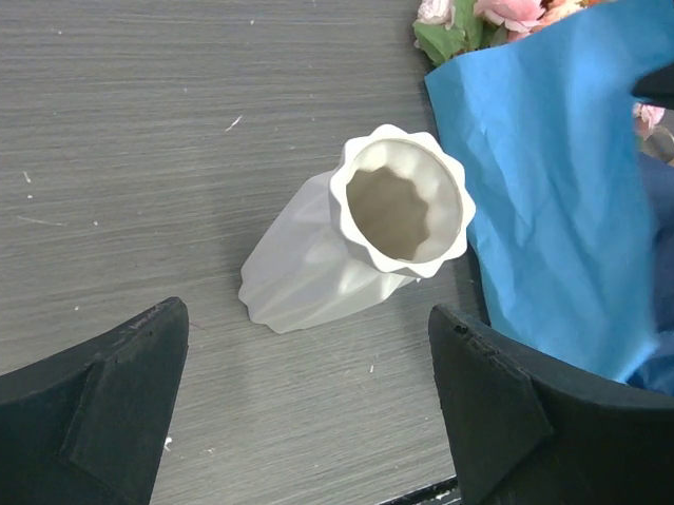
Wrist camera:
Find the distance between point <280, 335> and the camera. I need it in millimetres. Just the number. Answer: 407
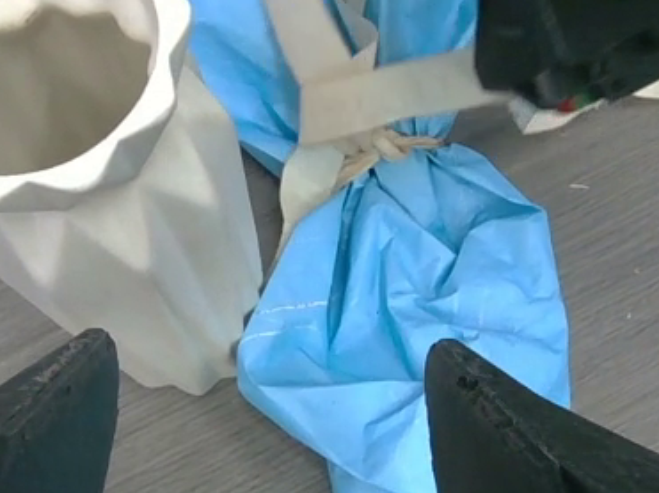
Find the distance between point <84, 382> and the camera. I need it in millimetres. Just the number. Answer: 124
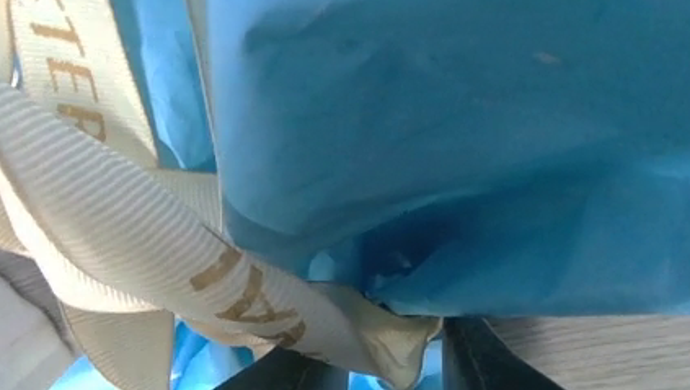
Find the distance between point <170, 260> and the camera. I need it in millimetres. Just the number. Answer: 102
